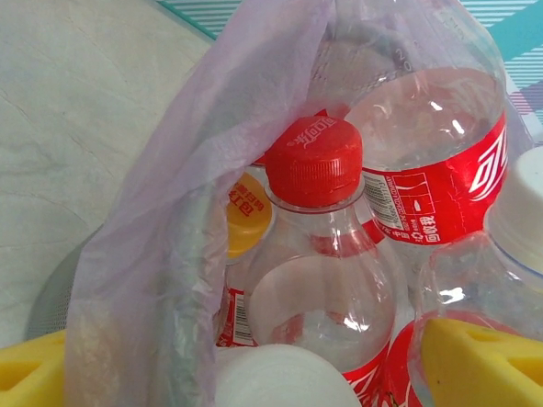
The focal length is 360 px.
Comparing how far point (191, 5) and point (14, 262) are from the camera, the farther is point (191, 5).
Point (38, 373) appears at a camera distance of 2.5 inches.
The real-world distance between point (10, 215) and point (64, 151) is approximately 2.9 inches.
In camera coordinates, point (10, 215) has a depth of 11.1 inches.
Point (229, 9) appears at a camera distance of 18.7 inches.
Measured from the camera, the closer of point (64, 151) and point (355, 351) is point (355, 351).
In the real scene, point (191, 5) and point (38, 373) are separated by 19.8 inches, point to point.
